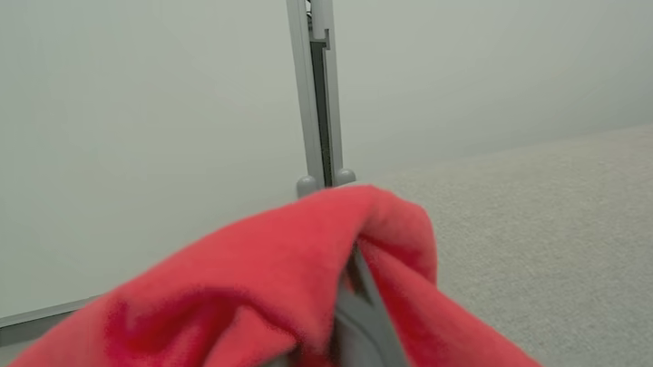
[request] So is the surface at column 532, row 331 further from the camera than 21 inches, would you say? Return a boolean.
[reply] false
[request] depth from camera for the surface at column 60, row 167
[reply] 71.9 centimeters
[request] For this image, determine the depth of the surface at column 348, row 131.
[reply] 82.9 centimeters
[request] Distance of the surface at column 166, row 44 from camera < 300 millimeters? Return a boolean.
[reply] false
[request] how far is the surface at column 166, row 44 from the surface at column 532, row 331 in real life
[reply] 63.8 centimeters
